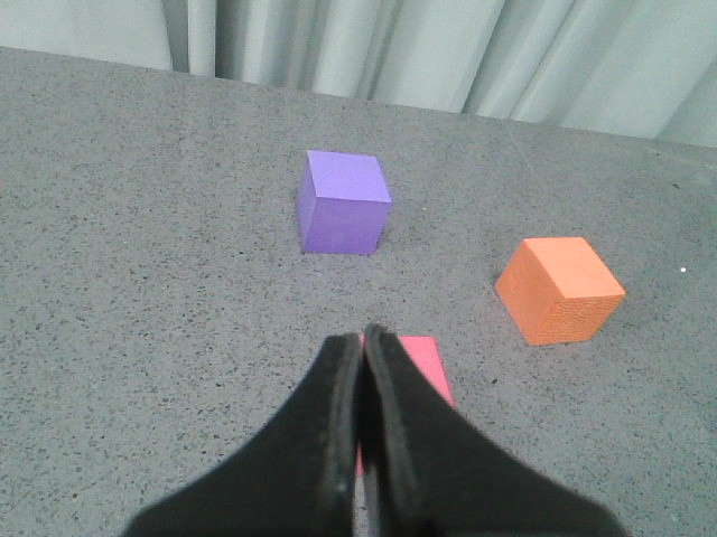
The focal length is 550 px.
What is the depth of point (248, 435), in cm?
32.7
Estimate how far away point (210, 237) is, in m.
0.436
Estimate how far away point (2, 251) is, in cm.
38.1
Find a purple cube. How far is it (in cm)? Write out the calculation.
Pixel: (342, 204)
Edges: (339, 253), (348, 153)
Span in the image = sqrt((348 - 339)^2 + (253 - 153)^2) = 100 px
Actual span: about 8.3 cm
Distance = focal length * actual span / span in the image = 550 * 8.3 / 100 = 45.6 cm
